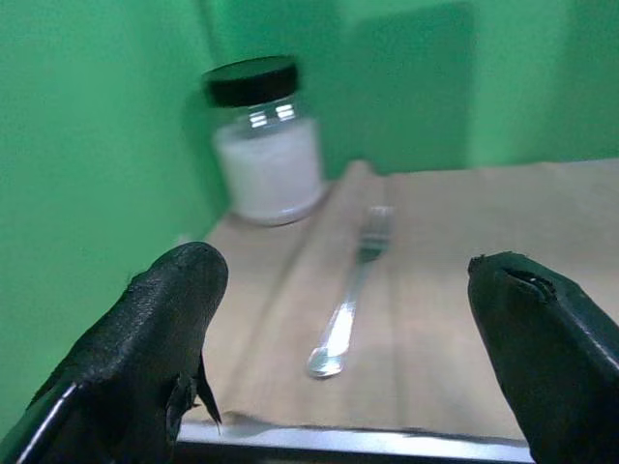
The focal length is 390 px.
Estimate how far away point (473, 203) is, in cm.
39.6
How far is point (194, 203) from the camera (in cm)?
39.2
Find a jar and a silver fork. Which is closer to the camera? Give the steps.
Jar: at (265, 139), depth ~ 36.6 cm
Silver fork: at (325, 362), depth ~ 26.3 cm
Compare the depths: 26.3 < 36.6
Closer: silver fork
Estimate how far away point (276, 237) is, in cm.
39.3
